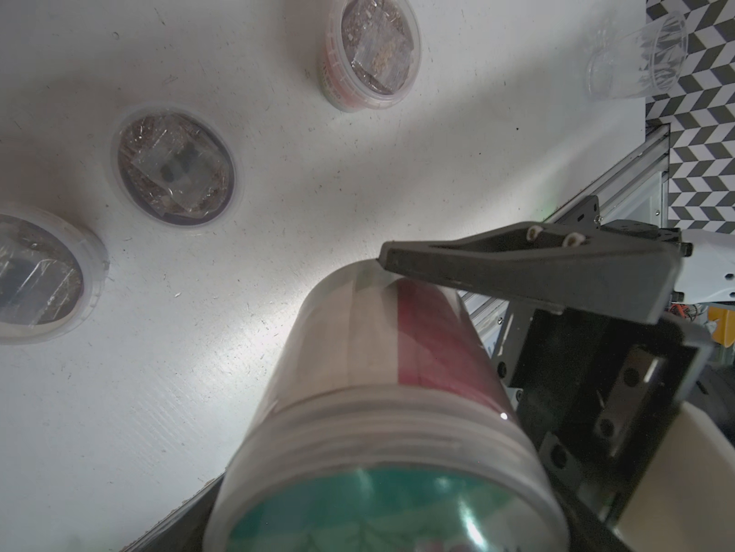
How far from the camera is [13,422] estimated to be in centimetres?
22.1

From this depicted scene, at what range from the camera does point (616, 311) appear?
0.089 metres

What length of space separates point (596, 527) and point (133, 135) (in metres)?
0.244

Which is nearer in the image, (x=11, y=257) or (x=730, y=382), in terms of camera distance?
(x=730, y=382)

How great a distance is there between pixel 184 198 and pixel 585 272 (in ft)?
0.684

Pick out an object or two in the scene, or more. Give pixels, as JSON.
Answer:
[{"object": "seed container", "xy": [381, 354]}]

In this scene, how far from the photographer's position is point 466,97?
1.135ft

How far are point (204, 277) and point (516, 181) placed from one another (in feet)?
1.241

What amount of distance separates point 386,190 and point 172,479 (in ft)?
1.091

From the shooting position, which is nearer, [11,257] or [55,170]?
[11,257]

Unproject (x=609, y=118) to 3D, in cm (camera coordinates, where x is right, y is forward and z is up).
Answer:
(35.5, 46.4, 21.6)

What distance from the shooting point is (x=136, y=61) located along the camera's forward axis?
219 millimetres

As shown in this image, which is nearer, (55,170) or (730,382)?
(730,382)

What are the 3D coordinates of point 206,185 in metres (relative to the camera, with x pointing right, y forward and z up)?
(-0.101, 0.198, 0.053)

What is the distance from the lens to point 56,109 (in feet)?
0.673

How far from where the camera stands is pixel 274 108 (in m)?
0.263

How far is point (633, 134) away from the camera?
49.9 cm

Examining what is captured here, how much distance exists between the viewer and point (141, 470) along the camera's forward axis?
10.42 inches
